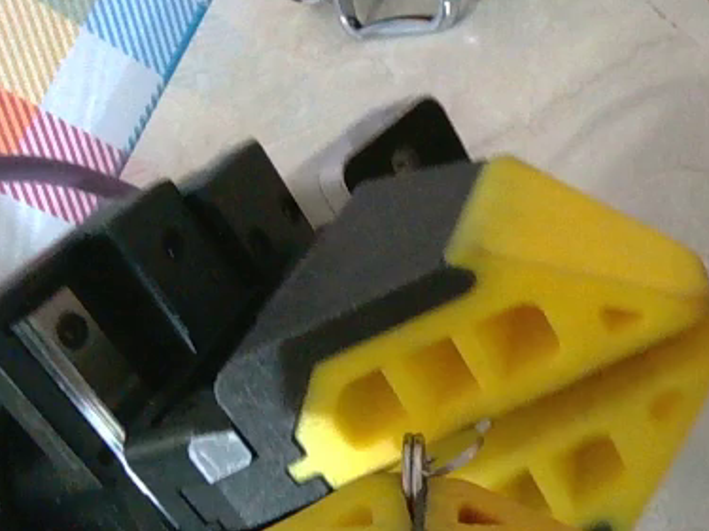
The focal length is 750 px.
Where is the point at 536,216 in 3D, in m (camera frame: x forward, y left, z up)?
(0.106, -0.026, 0.007)

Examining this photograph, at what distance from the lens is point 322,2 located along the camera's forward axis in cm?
52.0

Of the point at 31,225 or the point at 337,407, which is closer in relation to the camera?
the point at 337,407

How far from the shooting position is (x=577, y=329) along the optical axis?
10.0 centimetres

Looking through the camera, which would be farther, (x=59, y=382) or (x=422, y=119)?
(x=422, y=119)

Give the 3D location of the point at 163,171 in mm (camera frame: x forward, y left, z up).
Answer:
(619, 155, 78)

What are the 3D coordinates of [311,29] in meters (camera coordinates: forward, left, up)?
(0.516, 0.030, 0.165)

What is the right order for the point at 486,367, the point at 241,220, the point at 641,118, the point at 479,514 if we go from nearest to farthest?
the point at 479,514 < the point at 486,367 < the point at 241,220 < the point at 641,118

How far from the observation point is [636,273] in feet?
0.327

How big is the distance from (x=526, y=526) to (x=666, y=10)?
0.859 ft

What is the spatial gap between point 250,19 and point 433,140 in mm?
459

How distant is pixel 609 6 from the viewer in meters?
0.305

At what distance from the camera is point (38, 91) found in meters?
0.719

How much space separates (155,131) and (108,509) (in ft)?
1.892

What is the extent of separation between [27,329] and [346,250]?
5.0 centimetres

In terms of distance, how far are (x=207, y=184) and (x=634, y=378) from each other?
0.270 ft

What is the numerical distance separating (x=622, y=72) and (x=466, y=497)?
0.802ft

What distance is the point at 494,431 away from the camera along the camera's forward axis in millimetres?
110

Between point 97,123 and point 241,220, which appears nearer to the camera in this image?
point 241,220

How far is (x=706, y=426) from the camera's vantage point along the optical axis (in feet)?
0.684

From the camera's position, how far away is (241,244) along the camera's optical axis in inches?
5.64

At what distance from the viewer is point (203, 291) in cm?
13.7

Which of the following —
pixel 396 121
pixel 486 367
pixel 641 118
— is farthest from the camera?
pixel 641 118
